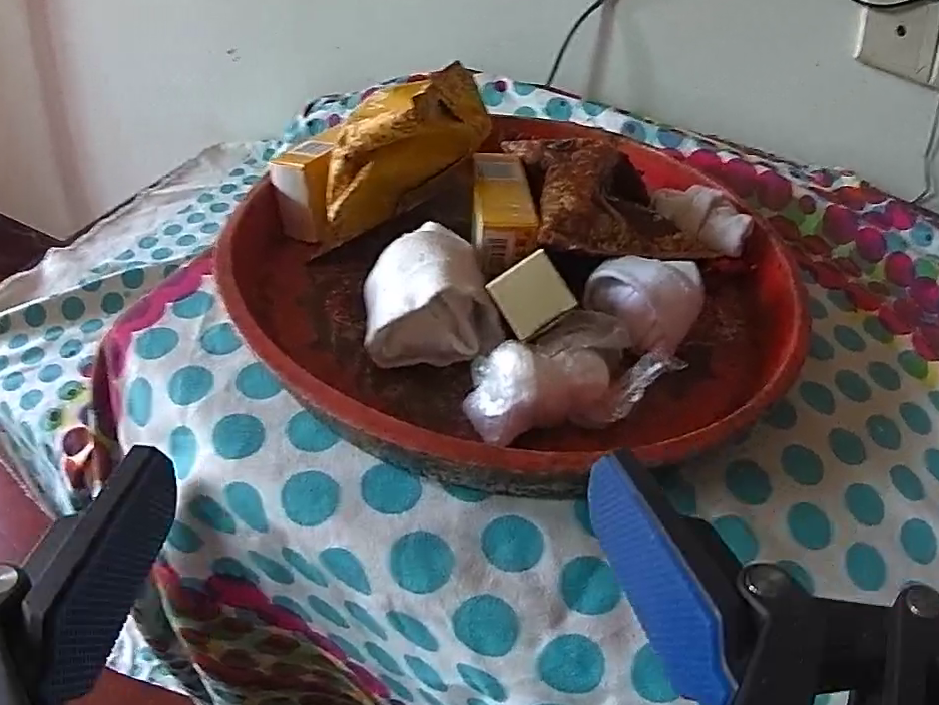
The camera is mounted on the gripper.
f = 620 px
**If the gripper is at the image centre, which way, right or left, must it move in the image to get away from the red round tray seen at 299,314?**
right

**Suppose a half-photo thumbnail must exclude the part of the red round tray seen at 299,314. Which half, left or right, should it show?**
right

